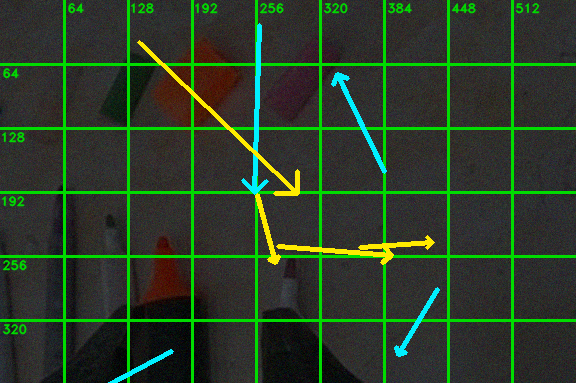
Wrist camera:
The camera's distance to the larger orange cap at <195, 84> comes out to 30 centimeters.
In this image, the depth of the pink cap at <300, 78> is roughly 28 centimeters.
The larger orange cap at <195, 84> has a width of 3 centimeters.
